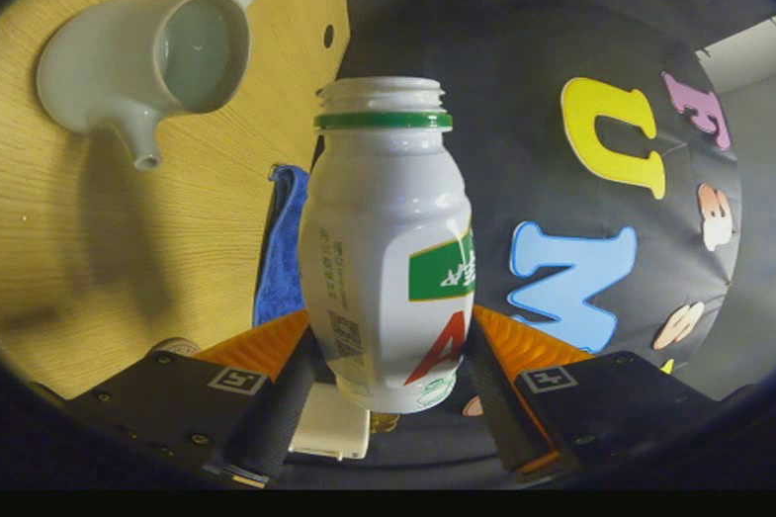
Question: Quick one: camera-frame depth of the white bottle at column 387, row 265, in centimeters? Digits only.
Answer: 8.5

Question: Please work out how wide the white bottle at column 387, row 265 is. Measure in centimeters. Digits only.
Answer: 5.1

